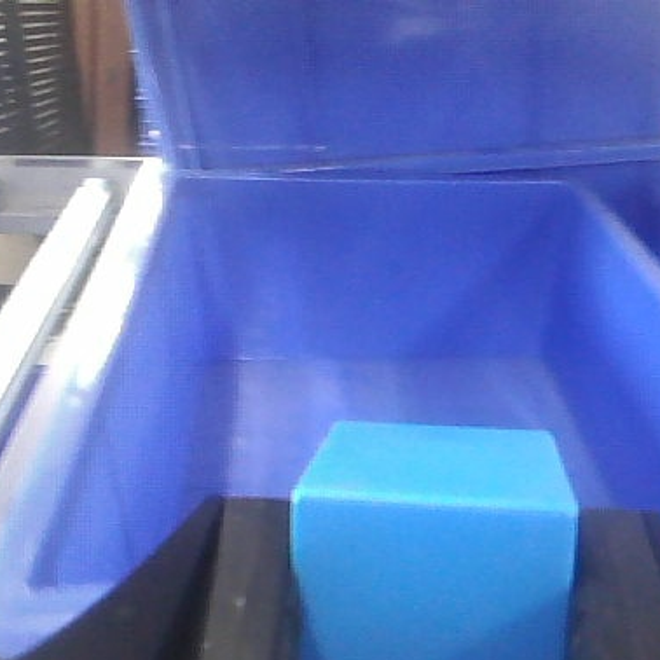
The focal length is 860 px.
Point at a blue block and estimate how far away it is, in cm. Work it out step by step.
Location: (433, 533)
Opposite edges: (299, 580), (567, 596)
Size in the image = sqrt((567 - 299)^2 + (596 - 580)^2) = 268 px
True size ≈ 3.2 cm
Distance = focal length * true size / size in the image = 860 * 3.2 / 268 = 10.3 cm
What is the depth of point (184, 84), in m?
0.68
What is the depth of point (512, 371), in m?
0.77
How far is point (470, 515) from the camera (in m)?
0.10
